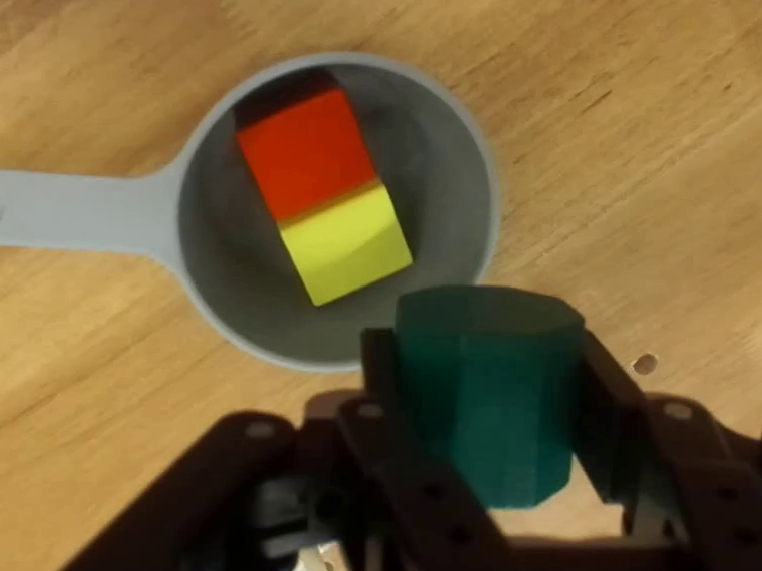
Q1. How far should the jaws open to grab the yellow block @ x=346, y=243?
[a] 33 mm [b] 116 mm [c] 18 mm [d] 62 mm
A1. a

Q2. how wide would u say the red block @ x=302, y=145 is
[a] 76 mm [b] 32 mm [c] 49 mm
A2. b

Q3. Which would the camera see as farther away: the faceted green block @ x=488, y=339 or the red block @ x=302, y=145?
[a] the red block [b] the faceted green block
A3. a

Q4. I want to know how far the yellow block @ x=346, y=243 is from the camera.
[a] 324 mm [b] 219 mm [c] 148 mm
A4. b

